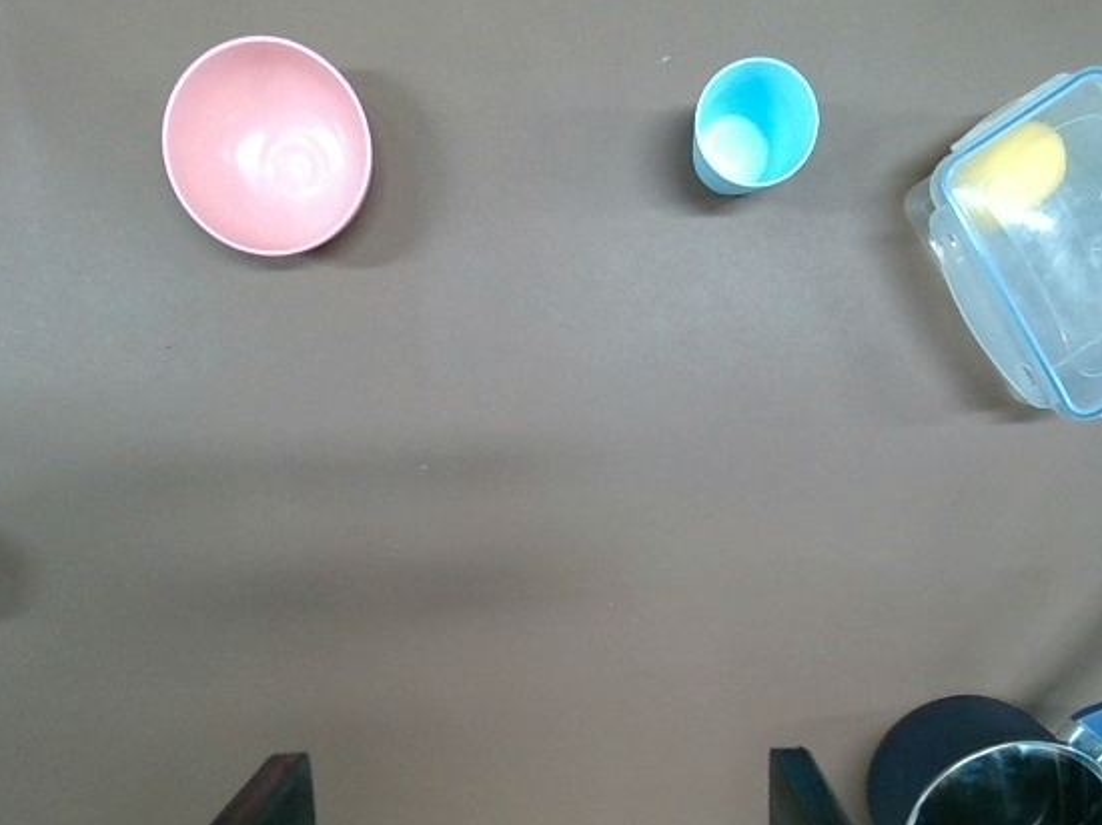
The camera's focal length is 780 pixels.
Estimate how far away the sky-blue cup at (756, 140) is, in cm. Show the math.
Actual size ≈ 8.8 cm
Endpoints: (756, 59), (756, 189)
Size in pixels = 189 - 59 = 130 px
Distance = focal length × actual size / size in pixels = 780 × 8.8 / 130 = 52.8 cm
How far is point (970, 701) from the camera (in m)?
0.615
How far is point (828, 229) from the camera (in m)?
0.563
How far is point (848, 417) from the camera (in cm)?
58.6
